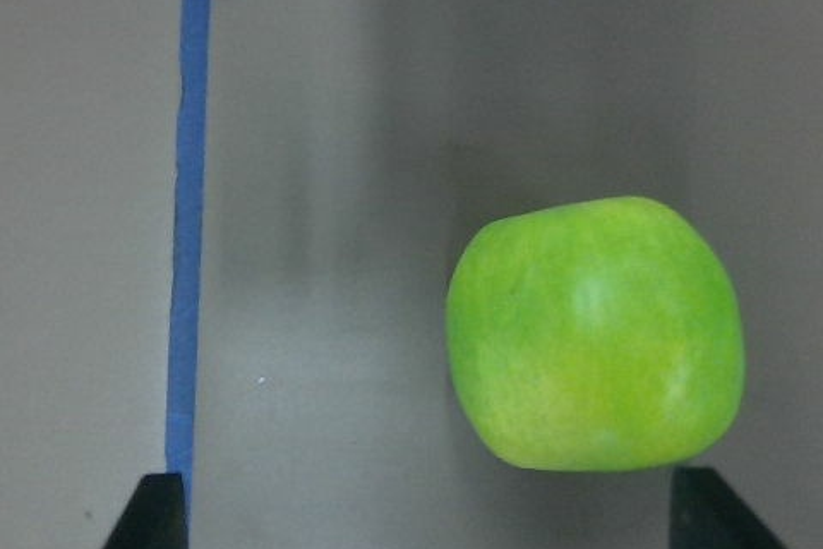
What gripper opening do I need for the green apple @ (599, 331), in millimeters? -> Just about 78 mm.
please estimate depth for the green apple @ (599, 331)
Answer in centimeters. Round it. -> Maybe 20 cm.
